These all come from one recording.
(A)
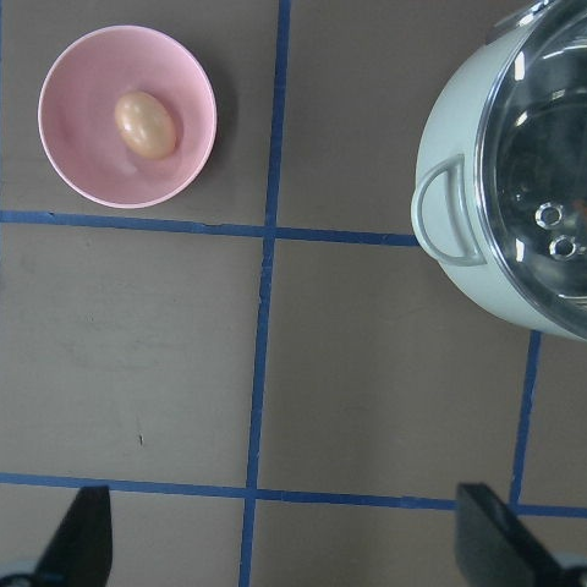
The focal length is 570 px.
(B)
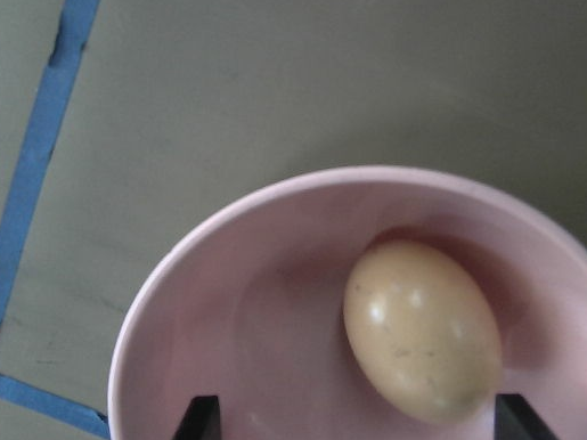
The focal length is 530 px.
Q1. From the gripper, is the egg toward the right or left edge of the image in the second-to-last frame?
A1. Left.

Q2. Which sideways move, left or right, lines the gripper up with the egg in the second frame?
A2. Right.

